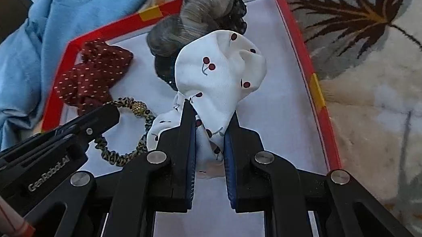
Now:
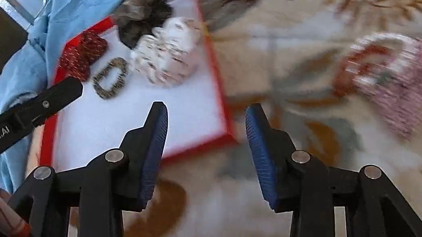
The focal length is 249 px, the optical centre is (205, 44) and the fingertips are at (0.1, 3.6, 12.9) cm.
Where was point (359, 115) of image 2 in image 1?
out of view
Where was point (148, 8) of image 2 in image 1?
[213, 26]
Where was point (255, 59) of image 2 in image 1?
[382, 145]
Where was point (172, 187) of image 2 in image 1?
out of view
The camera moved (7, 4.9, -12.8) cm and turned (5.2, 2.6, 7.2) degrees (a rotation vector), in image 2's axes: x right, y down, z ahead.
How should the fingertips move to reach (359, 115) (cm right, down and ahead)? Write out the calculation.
Match in image 1: out of view, so can't triangulate
Estimated depth ≈ 17.0 cm
Right of the camera ≈ 12.7 cm
Down from the camera ≈ 5.8 cm
Offset = (right, down, depth) - fingertips = (12.7, 5.8, 17.0) - (0.1, 3.6, 12.9) = (12.6, 2.2, 4.1) cm
Between the fingers? no
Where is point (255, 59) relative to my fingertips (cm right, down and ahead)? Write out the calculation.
Match in image 1: (382, 145)
Lens distortion: too large to triangulate
Estimated depth ≈ 25.2 cm
Right of the camera = (x - centre x) * depth / focal length = (255 - 205) * 25.2 / 249 = 5.1 cm
Down from the camera = (y - centre y) * depth / focal length = (59 - 44) * 25.2 / 249 = 1.5 cm
Offset = (right, down, depth) - fingertips = (5.1, 1.5, 25.2) - (0.1, 3.6, 12.9) = (5.0, -2.1, 12.3) cm
Between the fingers? no
